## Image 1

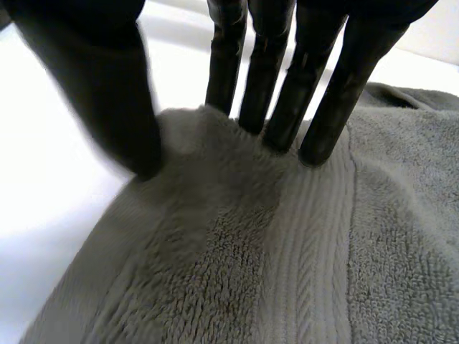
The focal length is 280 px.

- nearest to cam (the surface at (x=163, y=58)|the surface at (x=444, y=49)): The surface at (x=163, y=58).
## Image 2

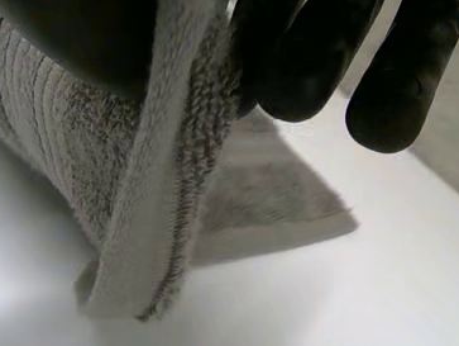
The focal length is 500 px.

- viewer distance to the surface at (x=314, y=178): 40.8 centimeters.
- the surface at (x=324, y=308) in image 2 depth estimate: 28.8 centimeters.
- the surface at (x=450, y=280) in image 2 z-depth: 41.1 centimeters.
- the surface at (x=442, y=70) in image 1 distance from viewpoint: 62.0 centimeters.
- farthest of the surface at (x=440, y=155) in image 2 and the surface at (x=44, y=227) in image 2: The surface at (x=440, y=155) in image 2.
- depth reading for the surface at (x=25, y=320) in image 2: 18.6 centimeters.
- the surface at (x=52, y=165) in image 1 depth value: 19.0 centimeters.
